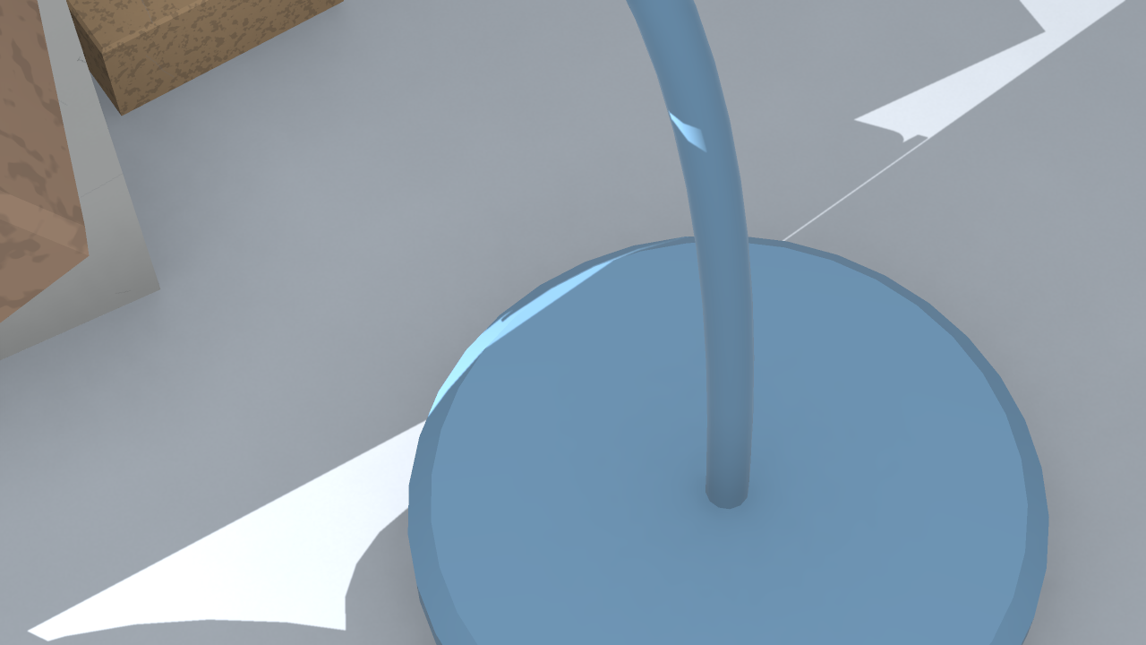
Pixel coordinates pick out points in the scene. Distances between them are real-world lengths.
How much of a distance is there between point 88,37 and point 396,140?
7.3cm

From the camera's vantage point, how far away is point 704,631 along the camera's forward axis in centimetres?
43.1

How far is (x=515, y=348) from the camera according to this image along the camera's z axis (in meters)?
0.465

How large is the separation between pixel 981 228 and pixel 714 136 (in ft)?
0.590

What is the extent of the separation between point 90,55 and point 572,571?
0.174m

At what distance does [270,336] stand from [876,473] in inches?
5.36

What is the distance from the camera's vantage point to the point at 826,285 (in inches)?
18.58

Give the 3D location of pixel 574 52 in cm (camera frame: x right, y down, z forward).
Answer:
(0.0, -6.4, 52.9)

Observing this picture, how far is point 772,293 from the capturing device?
0.471 m

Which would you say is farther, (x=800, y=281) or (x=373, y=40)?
(x=373, y=40)

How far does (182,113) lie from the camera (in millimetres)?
521

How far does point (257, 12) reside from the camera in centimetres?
52.2

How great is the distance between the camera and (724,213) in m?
0.354

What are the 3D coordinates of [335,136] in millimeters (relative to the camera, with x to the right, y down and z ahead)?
(-55, -43, 517)

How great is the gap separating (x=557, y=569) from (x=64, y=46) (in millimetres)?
138

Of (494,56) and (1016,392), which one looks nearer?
(1016,392)

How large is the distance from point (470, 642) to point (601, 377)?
0.210 ft

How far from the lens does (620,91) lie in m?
0.522

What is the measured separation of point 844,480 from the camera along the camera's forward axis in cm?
44.8

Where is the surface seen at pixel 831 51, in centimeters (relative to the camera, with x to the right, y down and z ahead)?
(6.1, -6.4, 52.7)

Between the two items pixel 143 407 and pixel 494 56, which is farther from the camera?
pixel 494 56
